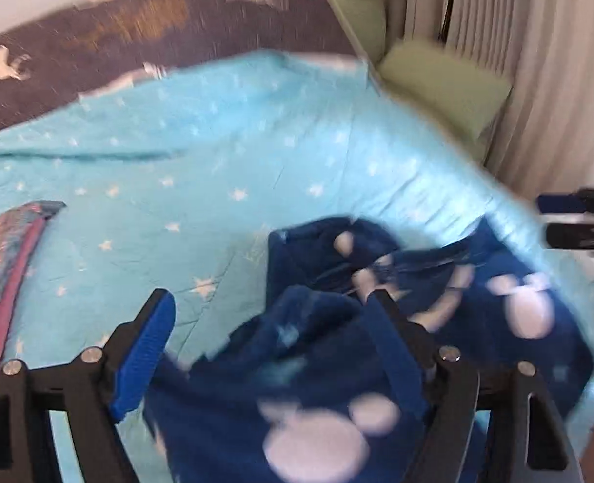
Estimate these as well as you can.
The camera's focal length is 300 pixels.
Measured from the camera, is the spot at pixel (86, 139) farther than the light-blue star-print bedspread @ (193, 162)?
A: Yes B: No
=> A
Measured from the camera, is the spot at pixel (187, 110) farther than the spot at pixel (259, 245)?
A: Yes B: No
=> A
Measured from the camera, is the spot at pixel (33, 88) farther than the spot at pixel (380, 327)?
A: No B: Yes
=> B
Measured from the camera, is the spot at pixel (372, 176) farther than the spot at pixel (389, 17)?
A: Yes B: No
=> B
how far is the spot at pixel (33, 88) from the light-blue star-print bedspread @ (193, 162) in real life
A: 32.3 cm B: 66.8 cm
=> B
Calculate the distance from the spot at pixel (380, 327) to the spot at pixel (187, 110).
A: 301.2 cm B: 69.6 cm C: 113.5 cm D: 184.9 cm
=> B
